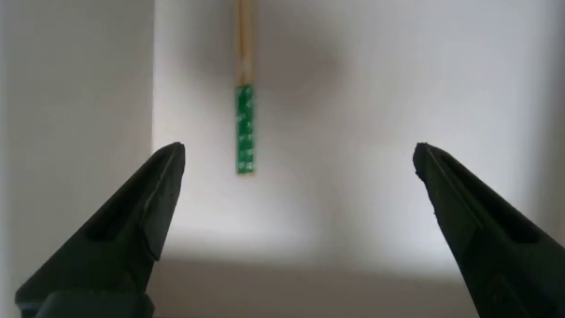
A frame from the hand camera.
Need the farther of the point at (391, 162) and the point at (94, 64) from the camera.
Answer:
The point at (391, 162)
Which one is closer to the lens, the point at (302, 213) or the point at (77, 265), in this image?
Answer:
The point at (77, 265)
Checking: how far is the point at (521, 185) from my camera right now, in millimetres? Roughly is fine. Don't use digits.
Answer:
Two hundred thirty-three millimetres
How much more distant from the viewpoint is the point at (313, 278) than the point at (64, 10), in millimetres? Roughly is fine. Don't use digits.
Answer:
One hundred four millimetres
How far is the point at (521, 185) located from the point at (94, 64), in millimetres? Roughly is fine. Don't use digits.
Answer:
Three hundred four millimetres
